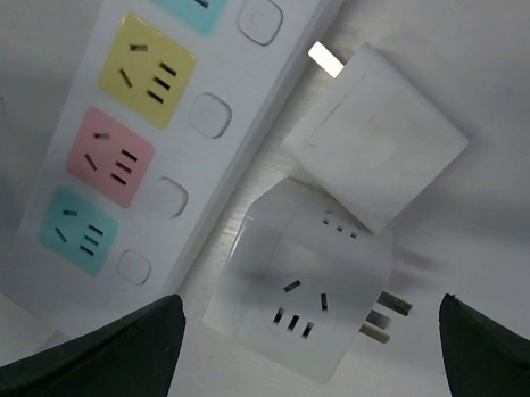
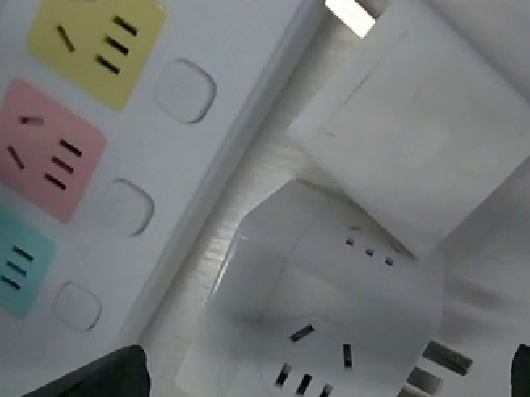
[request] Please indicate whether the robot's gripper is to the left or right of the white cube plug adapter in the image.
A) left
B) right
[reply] A
